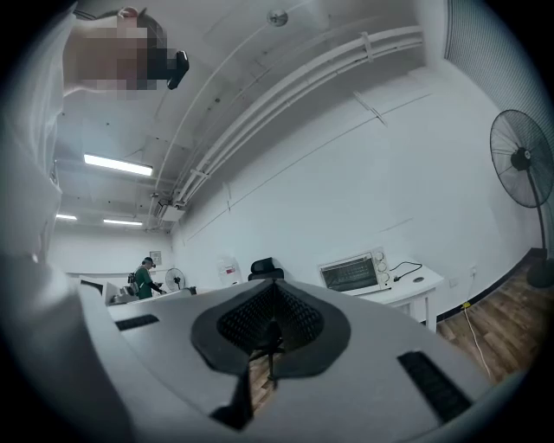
**Question:** What's the depth of the point at (246, 131) in this frame? A rough figure will do.
**Answer:** I'd estimate 154 cm.

**Question:** What's the depth of the point at (335, 177) in this frame? A rough figure will do.
**Answer:** I'd estimate 126 cm.

**Question:** What's the depth of the point at (321, 174) in this frame? A rough figure will do.
**Answer:** I'd estimate 134 cm.

**Question:** What's the depth of the point at (247, 99) in this frame? A rough figure will do.
**Answer:** I'd estimate 181 cm.

**Question:** What's the depth of the point at (191, 263) in this frame? A rough figure will do.
**Answer:** I'd estimate 313 cm.

**Question:** What's the depth of the point at (282, 159) in this frame? A rough figure will do.
**Answer:** I'd estimate 168 cm.

**Question:** Work out how far the point at (247, 99) is from the point at (282, 159). A rough figure will do.
**Answer:** I get 144 cm.

